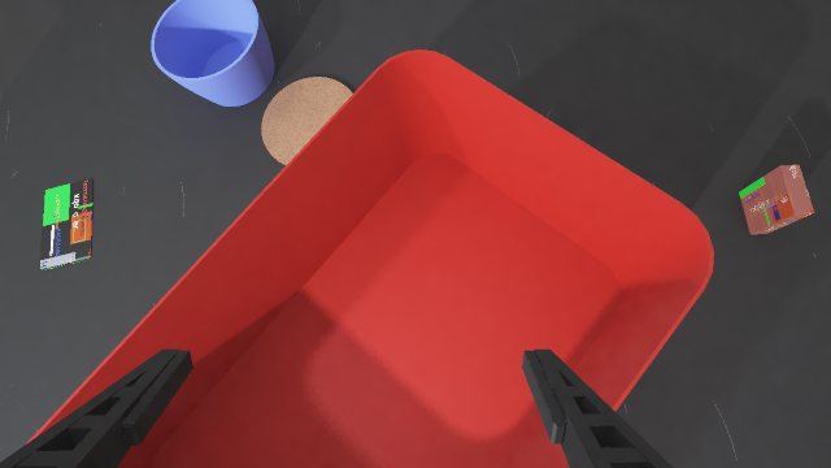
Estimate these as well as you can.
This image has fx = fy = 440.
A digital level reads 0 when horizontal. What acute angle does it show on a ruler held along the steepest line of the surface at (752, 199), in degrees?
90
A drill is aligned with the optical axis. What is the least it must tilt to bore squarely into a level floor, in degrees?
18
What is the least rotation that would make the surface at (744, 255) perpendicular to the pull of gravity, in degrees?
0
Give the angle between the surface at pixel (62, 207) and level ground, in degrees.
0
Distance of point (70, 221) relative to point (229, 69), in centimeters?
22.6
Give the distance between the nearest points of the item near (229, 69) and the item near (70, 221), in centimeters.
13.8
